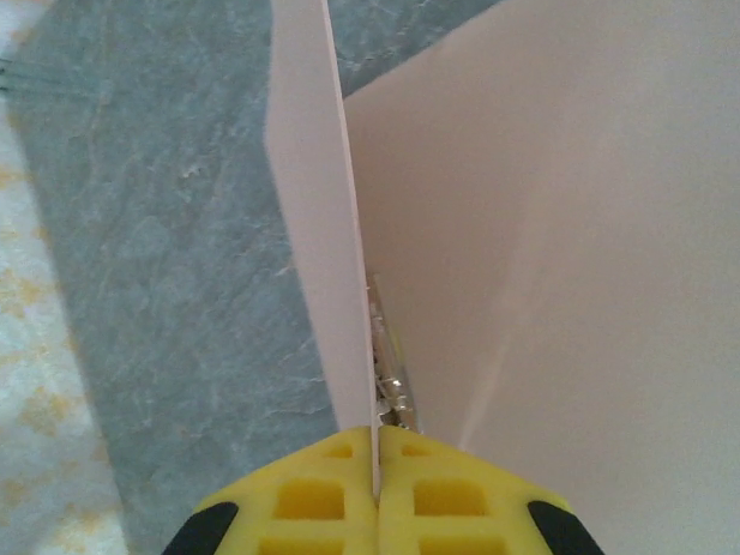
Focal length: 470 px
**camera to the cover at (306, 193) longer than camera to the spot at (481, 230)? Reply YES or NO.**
YES

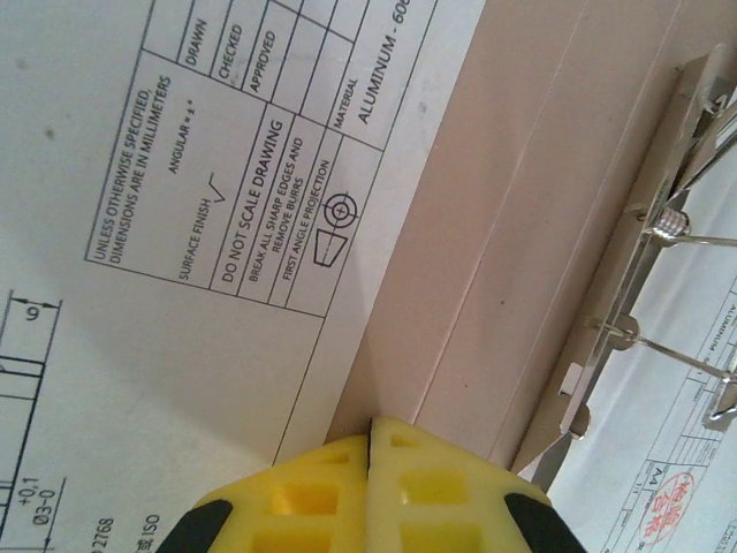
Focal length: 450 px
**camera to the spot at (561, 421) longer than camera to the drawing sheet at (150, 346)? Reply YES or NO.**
YES

